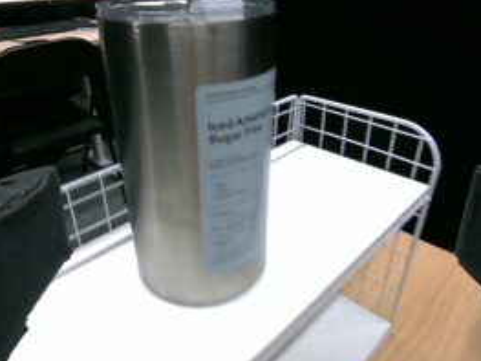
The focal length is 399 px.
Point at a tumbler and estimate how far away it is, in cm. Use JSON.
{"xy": [194, 141], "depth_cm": 18.0}
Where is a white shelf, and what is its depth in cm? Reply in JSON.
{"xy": [322, 207], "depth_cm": 32.4}
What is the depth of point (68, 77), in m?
1.478
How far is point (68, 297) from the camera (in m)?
0.243
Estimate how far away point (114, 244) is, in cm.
28.7
